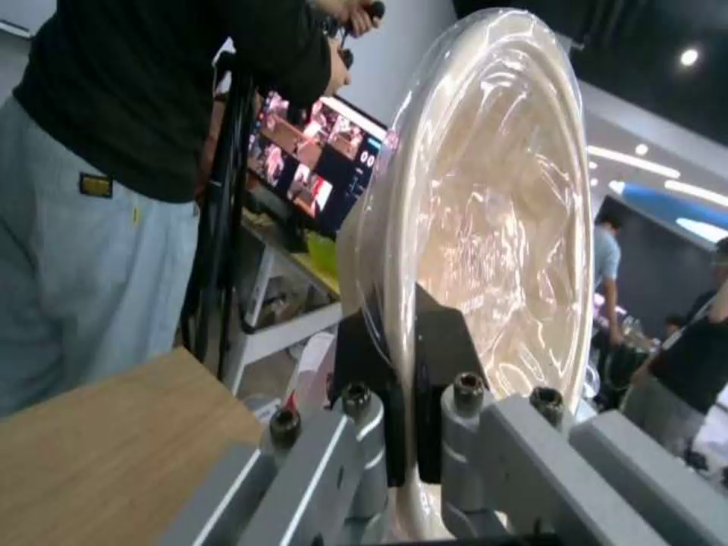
> Distance of the spot at (329,116) from the lens? Tell me briefly.
135.8 cm from the camera.
> What distance is the spot at (351,196) from the camera at? Tell me briefly.
Close to 132.6 cm.
> The spot at (398,266) or the spot at (26,293): which one is farther away from the camera? Tell me briefly.
The spot at (26,293) lies farther out.
> Could you estimate how far the spot at (272,265) is from the camera? Tell me briefly.
Approximately 143.2 cm.
> Do you think the spot at (145,459) or the spot at (80,513) is closer to the camera? Tell me briefly.
The spot at (80,513), it seems.
> Tell me the distance between the spot at (329,116) and the spot at (26,293). Tell me briefly.
Close to 95.8 cm.
